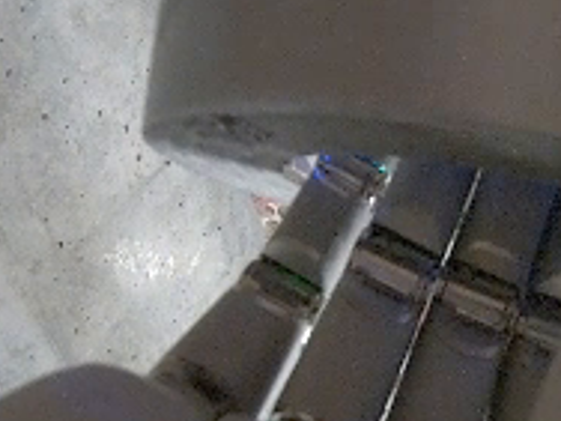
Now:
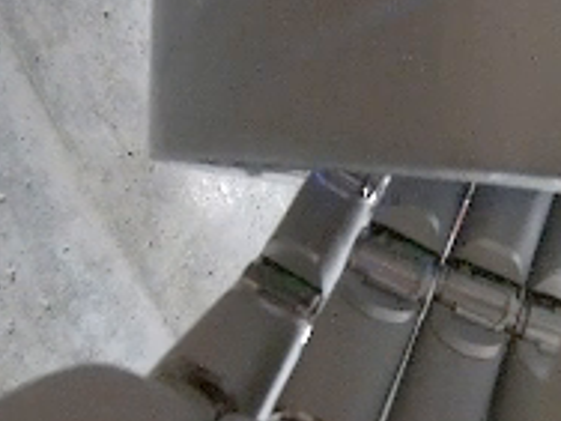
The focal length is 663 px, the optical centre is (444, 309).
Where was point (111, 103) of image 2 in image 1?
[45, 197]
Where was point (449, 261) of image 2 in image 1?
moved
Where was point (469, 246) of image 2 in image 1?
moved
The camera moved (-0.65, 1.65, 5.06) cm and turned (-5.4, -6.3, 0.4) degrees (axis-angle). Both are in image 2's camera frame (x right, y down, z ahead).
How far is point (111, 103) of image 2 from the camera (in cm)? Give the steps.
In image 1: (45, 197)
Lens distortion: small, but non-square pixels can throw off triangulation
Depth ~ 57.4 cm
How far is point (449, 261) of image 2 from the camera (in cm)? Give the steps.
In image 1: it moved, so can't triangulate
Depth ~ 12.2 cm
